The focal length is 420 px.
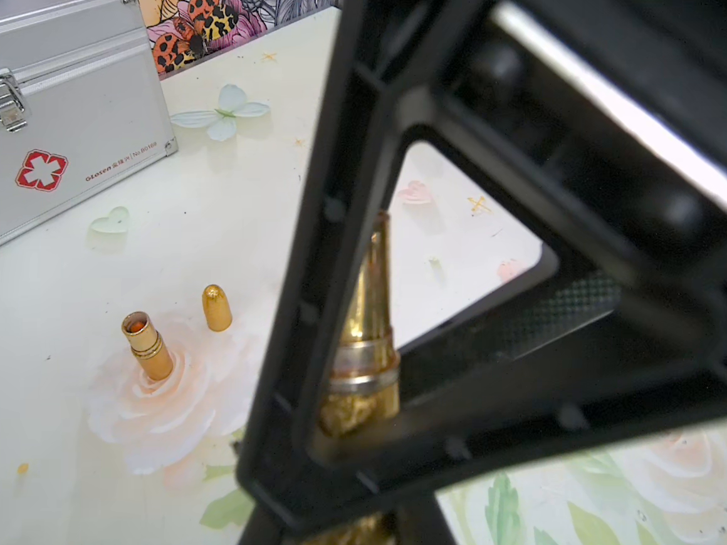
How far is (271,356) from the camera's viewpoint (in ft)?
0.20

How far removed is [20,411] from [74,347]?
4.8cm

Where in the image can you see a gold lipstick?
(362, 352)

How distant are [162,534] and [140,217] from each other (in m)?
0.25

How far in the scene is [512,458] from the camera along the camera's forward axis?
0.06 m

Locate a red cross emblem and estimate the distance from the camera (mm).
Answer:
(41, 169), 349 mm

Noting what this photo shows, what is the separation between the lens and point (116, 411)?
11.68 inches

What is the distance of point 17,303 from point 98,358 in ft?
0.29

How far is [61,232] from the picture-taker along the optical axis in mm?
376

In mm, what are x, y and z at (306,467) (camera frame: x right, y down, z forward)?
(-9, 27, 67)

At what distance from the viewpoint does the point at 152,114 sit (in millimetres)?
405

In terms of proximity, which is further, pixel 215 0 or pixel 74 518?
pixel 215 0

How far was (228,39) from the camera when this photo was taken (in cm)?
63.1

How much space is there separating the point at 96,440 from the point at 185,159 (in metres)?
0.27

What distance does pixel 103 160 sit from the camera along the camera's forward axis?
15.32 inches

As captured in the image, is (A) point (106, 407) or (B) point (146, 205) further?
(B) point (146, 205)

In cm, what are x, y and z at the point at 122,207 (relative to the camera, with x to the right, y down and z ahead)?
(-23.5, -6.0, 40.0)

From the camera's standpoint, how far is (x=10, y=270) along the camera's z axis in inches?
13.75

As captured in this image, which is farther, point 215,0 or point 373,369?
point 215,0

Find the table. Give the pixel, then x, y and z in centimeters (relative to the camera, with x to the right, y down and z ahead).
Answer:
(229, 221), at (-13.1, -4.8, 40.3)
